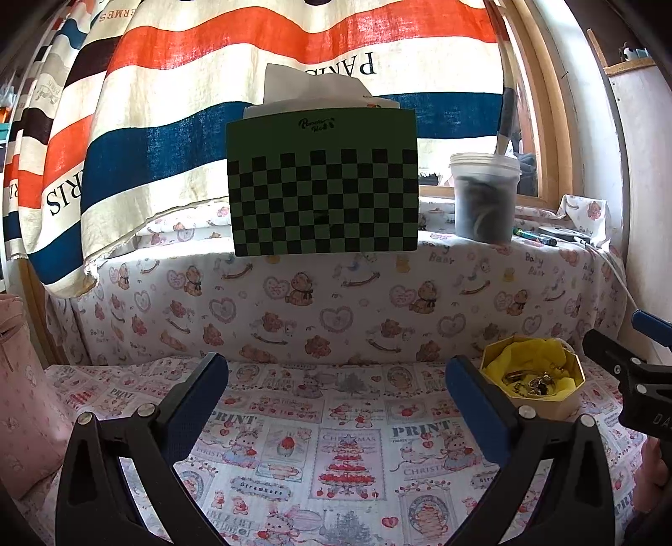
camera-to-spot at pixel (x=373, y=281) distance: 0.263 m
the spot at pixel (x=547, y=353) depth value: 0.203 m
distance camera to the spot at pixel (x=448, y=183): 0.381 m
the spot at pixel (x=468, y=92) depth value: 0.218 m
